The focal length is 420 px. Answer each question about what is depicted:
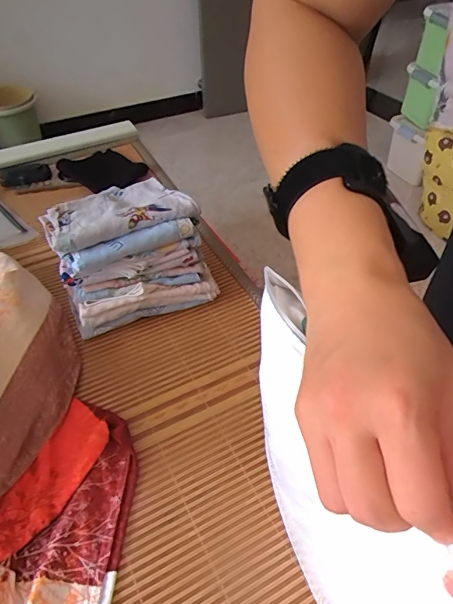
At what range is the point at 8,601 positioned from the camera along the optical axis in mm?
426

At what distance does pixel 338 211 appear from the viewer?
0.693ft

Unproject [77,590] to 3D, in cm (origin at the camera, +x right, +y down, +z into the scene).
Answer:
(-15.3, 29.7, 43.4)

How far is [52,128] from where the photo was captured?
8.144 feet

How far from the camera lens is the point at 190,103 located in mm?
2431

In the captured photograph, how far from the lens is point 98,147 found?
1.154 m

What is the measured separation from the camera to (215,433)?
0.562 metres

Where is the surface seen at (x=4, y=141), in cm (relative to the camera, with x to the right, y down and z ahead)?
(-119.6, -86.5, 227.6)

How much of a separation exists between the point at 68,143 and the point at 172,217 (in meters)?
0.706

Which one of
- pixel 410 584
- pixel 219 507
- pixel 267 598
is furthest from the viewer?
pixel 219 507

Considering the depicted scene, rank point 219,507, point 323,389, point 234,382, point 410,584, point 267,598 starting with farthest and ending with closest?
point 234,382
point 219,507
point 267,598
point 410,584
point 323,389

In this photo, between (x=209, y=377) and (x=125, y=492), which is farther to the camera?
(x=209, y=377)

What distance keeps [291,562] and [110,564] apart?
0.195 m

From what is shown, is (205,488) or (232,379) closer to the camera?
(205,488)

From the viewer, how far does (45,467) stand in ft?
1.705

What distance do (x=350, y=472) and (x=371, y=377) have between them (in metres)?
0.038

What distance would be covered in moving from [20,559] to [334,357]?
0.460 m

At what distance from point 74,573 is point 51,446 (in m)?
0.150

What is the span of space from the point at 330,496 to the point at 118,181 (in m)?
1.028

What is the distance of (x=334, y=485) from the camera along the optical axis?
173 millimetres

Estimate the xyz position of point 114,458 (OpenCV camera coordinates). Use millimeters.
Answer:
(-140, 196, 530)

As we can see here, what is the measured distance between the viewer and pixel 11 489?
19.51 inches
